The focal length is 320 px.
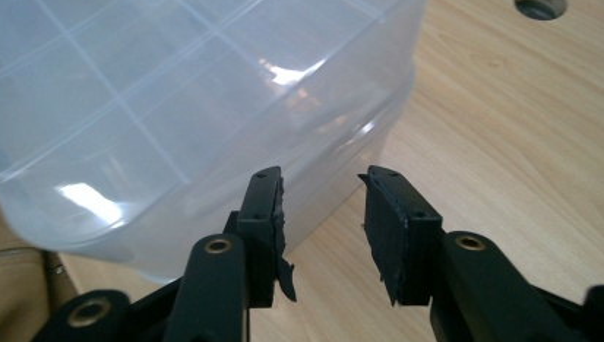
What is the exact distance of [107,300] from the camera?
2.27 inches

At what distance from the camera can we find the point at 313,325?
236mm

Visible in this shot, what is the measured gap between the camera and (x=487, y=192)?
261 millimetres

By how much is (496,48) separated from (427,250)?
12.71 inches

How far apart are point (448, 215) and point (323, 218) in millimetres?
100

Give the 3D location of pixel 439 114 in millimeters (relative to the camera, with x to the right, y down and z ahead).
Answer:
(126, -52, 293)

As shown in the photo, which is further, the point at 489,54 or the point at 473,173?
the point at 489,54

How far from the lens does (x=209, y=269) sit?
0.203ft

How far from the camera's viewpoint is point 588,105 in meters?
0.282

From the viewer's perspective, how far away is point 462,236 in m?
0.072

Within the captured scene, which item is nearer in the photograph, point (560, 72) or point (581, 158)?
point (581, 158)

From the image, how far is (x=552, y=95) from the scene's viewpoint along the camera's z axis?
0.289m

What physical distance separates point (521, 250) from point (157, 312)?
0.267 meters

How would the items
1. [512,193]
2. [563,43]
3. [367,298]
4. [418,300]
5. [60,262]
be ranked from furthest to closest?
[563,43] → [60,262] → [512,193] → [367,298] → [418,300]

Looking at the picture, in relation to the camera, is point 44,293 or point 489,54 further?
point 489,54

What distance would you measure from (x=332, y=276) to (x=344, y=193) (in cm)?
6.6

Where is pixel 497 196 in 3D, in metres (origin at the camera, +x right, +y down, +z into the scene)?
(0.159, 0.021, 0.259)

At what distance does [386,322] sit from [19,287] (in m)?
0.278

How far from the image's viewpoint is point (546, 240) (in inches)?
9.58

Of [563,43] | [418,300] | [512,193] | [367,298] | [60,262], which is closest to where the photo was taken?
[418,300]

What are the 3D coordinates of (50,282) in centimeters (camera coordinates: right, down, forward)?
(-21.7, 9.7, 27.0)

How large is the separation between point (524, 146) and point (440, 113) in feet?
0.241

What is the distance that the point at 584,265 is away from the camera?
0.235 metres
